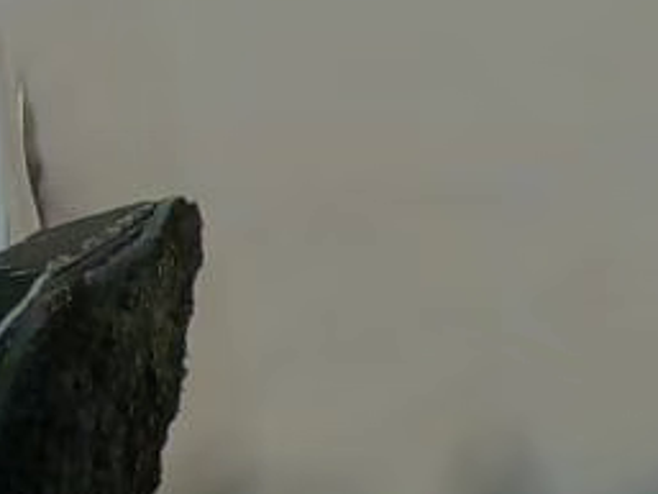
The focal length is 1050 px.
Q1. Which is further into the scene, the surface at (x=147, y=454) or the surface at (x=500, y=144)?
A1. The surface at (x=500, y=144)

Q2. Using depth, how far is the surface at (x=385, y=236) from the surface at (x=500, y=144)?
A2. 2 inches

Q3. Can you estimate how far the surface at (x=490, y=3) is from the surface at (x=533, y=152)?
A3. 2 inches

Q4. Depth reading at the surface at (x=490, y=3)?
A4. 13 inches

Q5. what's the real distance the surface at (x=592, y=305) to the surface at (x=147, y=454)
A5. 9 inches

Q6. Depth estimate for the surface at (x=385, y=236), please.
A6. 13 inches

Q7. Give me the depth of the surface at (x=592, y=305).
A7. 12 inches

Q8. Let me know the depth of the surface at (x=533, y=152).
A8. 12 inches

